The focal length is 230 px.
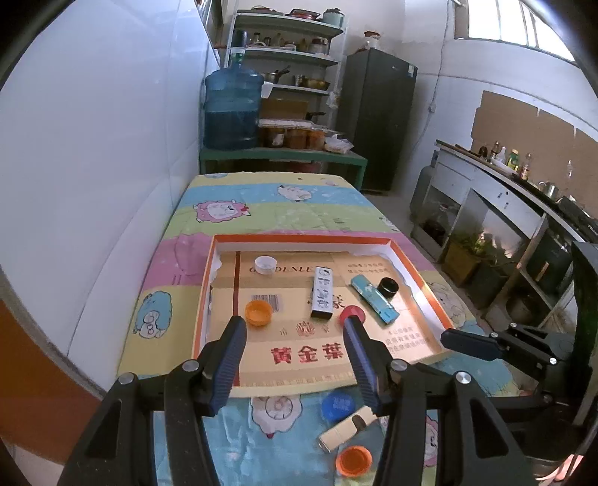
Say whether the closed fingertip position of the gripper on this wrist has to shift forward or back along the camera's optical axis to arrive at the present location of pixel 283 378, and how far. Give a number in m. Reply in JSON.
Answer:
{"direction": "forward", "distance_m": 0.073}

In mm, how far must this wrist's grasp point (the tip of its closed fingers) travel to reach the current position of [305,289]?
167

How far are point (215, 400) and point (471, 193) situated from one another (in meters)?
1.509

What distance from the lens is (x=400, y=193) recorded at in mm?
2244

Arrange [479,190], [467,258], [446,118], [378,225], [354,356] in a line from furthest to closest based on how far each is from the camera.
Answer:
[446,118] > [467,258] > [479,190] > [378,225] > [354,356]

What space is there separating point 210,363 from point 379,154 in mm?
2342

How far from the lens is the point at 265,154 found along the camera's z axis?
3.089 feet

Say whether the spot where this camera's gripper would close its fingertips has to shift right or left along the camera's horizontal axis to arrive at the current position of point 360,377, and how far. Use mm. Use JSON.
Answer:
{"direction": "right", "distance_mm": 27}

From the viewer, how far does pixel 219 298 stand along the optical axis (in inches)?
10.41

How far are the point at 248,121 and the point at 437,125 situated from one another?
182.0 cm

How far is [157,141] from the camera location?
0.333m

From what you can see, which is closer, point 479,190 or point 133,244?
point 133,244

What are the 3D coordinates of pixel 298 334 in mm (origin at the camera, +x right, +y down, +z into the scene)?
(3, 82, 246)

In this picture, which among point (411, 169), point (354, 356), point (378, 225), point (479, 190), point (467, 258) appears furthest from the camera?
point (411, 169)

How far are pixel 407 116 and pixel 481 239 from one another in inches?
55.02

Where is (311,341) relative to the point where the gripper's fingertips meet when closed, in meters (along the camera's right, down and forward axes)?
(0.017, 0.054, 0.111)

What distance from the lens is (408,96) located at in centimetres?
157.9

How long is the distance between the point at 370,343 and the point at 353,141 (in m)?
2.117

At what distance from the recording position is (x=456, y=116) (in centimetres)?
134.0

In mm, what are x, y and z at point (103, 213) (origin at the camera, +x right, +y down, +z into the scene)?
(-209, -50, 180)

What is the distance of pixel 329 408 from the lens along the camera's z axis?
17.4cm

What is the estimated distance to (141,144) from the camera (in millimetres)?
262

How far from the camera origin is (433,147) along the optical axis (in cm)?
170.5

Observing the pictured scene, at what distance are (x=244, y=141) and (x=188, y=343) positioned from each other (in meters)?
0.939

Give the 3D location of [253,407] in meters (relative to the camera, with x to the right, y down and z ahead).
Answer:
(-0.038, 0.134, 0.176)

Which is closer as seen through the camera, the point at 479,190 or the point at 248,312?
the point at 248,312

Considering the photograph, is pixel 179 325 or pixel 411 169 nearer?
pixel 179 325
